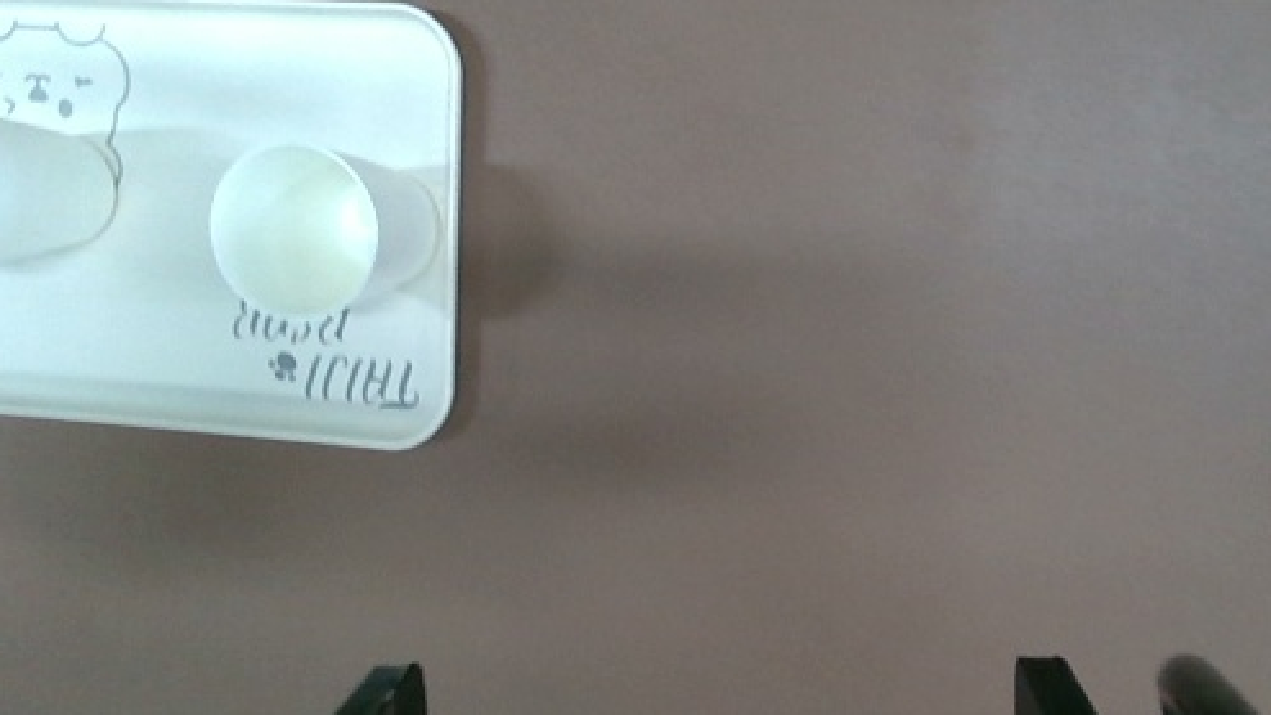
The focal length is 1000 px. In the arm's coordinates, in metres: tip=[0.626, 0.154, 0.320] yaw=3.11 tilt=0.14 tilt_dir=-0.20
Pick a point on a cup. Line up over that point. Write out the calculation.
Cup: pixel (320, 230)
Spot straight below the gripper: (851, 374)
Offset right in the picture ≈ -0.250 m
Offset up in the picture ≈ 0.074 m
Picture right, in the arm's axes = (cos(yaw), sin(yaw)) = (cos(3.11), sin(3.11)) = (-1.000, 0.032)
Picture up, in the arm's axes = (-sin(yaw), cos(yaw)) = (-0.032, -1.000)
Move = offset right × picture right + offset up × picture up = -0.250 × (-1.000, 0.032) + 0.074 × (-0.032, -1.000) = (0.248, -0.082) m
Target = tip + move = (0.626, 0.154) + (0.248, -0.082) = (0.874, 0.072) m
Distance to move = √(0.248² + (-0.082)²) = 0.261 m
Lined up already (within 0.02 m)? 0.261 ≥ 0.02, so no
